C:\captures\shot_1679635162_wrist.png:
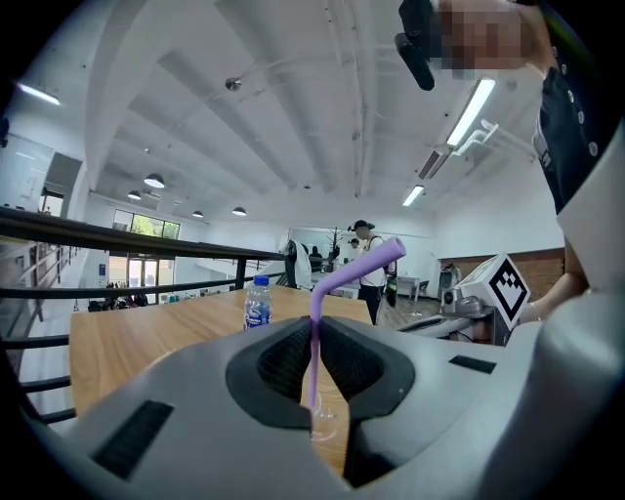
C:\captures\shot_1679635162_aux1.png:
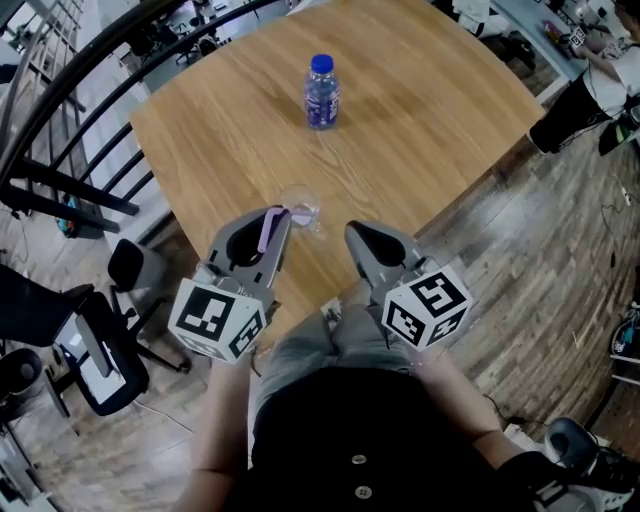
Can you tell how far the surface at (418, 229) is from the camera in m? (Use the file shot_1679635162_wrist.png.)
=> 4.59
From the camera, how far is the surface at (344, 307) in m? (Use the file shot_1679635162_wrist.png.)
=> 0.85
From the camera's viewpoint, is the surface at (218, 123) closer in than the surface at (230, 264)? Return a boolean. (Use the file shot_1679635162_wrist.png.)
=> True
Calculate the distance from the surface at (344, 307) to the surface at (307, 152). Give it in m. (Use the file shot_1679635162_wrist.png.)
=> 3.67
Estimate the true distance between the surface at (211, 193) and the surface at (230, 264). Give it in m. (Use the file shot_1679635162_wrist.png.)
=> 3.42
